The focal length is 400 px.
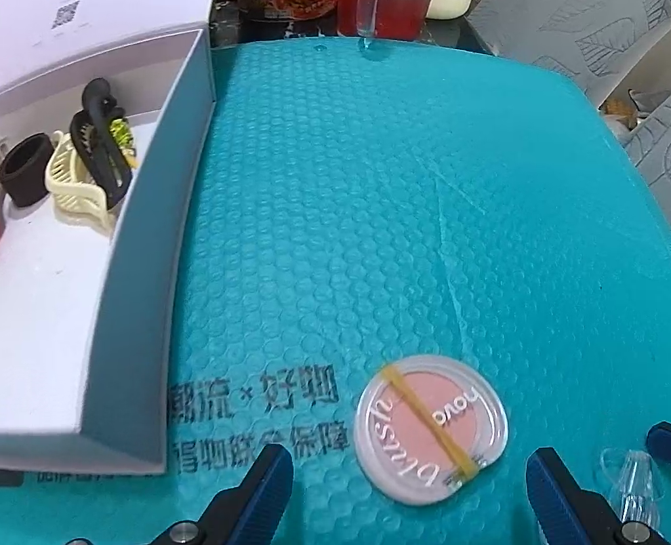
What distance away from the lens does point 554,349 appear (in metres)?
0.15

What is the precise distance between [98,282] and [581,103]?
13.53 inches

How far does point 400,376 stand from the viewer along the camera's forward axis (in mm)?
137

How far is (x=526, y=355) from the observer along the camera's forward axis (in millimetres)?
153

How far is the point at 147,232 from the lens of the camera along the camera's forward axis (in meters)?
0.14

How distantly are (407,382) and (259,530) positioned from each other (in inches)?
2.92

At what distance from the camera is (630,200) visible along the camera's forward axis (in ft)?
0.68

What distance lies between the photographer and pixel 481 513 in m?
0.12

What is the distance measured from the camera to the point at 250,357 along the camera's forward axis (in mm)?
152

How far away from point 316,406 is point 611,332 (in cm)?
14.3

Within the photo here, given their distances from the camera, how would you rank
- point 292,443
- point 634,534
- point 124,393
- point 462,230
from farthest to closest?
point 462,230
point 292,443
point 124,393
point 634,534

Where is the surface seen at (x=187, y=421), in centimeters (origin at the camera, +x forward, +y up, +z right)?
(13.7, -5.3, -5.7)

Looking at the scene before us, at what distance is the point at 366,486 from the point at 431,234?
0.12m

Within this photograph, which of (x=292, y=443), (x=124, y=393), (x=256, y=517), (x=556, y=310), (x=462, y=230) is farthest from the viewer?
(x=462, y=230)

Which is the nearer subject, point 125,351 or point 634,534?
point 634,534

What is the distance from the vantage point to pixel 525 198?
0.20 meters

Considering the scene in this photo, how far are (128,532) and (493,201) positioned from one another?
226 mm

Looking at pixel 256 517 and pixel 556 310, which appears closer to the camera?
pixel 256 517

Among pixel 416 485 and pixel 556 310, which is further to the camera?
pixel 556 310

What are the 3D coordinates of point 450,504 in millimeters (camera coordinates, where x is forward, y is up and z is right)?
(121, -82, 39)

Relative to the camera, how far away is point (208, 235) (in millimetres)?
184

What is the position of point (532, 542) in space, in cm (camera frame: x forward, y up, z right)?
(11.0, -9.9, 7.1)

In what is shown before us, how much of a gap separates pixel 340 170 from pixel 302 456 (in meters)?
0.14
